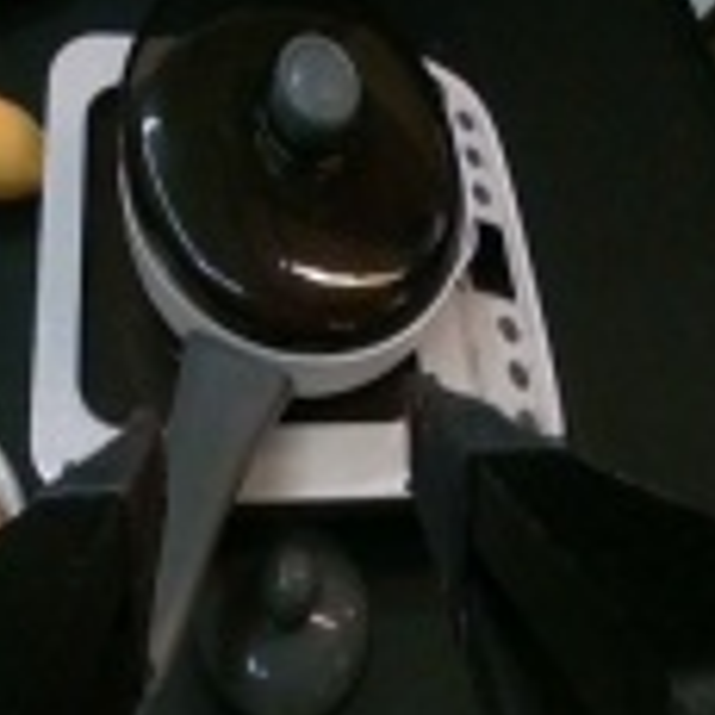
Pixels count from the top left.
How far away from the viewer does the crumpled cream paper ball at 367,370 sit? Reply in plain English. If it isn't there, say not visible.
not visible
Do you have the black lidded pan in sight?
Yes.
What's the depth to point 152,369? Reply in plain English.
It's about 30.2cm away.
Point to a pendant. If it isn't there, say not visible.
not visible
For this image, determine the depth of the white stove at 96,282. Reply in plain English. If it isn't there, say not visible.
Around 31.4cm.
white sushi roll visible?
No.
